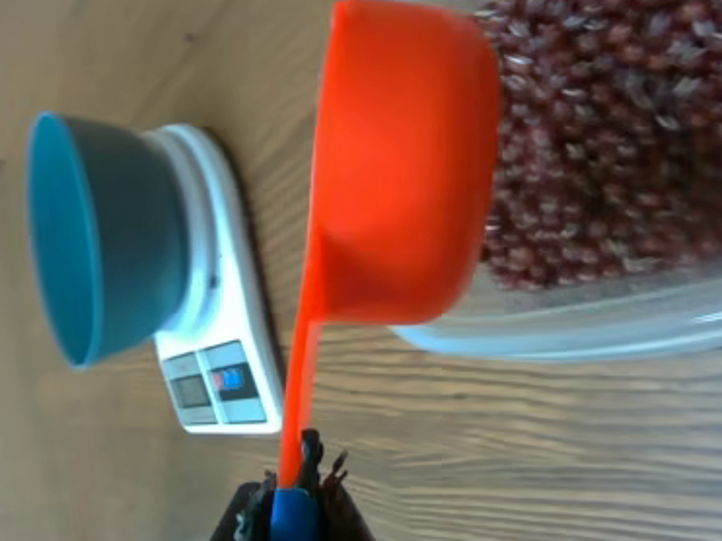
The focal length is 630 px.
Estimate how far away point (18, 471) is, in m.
1.101
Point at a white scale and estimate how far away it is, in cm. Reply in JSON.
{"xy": [215, 341], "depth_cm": 42.5}
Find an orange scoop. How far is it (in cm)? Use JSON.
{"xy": [405, 141], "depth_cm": 10.5}
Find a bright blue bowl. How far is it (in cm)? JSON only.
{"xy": [108, 228], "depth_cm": 34.7}
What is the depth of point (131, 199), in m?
0.362
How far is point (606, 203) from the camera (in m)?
0.179
